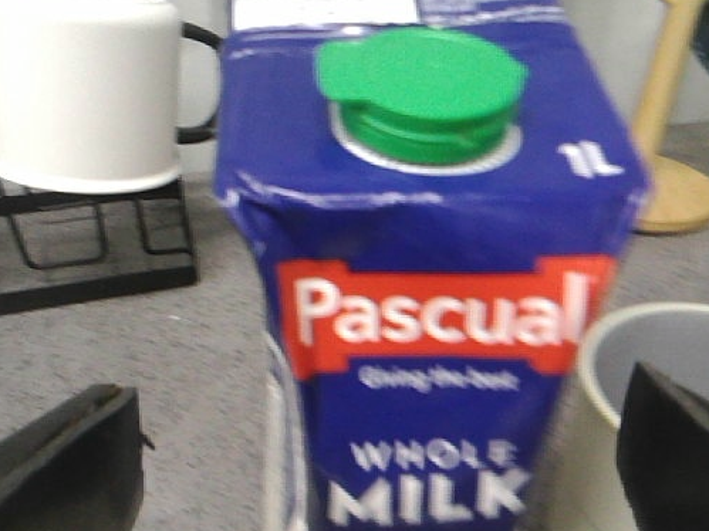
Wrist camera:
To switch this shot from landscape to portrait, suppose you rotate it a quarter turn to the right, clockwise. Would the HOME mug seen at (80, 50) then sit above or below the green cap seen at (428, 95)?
Above.
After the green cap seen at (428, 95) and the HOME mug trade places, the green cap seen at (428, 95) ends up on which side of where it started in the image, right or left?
Left.
